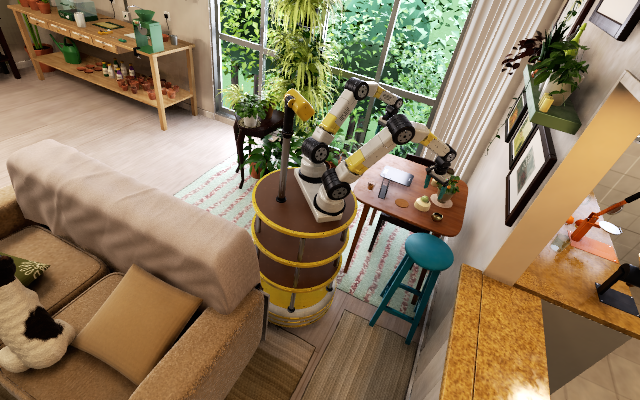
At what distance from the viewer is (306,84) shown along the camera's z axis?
9.809 ft

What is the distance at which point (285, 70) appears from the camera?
2.805 m

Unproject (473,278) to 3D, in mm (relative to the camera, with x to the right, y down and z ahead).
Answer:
(692, 354, 1504)

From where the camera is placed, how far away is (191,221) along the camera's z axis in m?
1.531

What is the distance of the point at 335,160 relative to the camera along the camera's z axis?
3122 mm

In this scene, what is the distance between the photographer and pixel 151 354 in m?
1.405

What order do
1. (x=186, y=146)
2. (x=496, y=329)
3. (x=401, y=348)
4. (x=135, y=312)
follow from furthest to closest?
1. (x=186, y=146)
2. (x=401, y=348)
3. (x=135, y=312)
4. (x=496, y=329)

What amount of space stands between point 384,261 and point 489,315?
140.9cm

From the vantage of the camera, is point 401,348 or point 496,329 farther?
point 401,348

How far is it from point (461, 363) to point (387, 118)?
139.7 centimetres

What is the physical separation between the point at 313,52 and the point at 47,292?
239.5 centimetres

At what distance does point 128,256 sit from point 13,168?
777 mm

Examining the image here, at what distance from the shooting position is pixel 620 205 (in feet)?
5.629

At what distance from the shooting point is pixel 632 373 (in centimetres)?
230.2

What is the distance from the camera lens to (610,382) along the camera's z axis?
2.225 meters

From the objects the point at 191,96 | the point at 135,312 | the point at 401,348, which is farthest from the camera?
the point at 191,96

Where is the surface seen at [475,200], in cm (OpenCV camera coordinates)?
(114.8, 0.4, 246.5)

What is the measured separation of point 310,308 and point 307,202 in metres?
0.732

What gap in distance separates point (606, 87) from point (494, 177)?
112.3cm

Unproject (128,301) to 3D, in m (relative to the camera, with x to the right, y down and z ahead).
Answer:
(-0.858, 0.455, 1.496)

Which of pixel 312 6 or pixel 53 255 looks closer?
pixel 53 255

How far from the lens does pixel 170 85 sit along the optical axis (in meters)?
3.992

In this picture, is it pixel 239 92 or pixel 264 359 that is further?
pixel 239 92
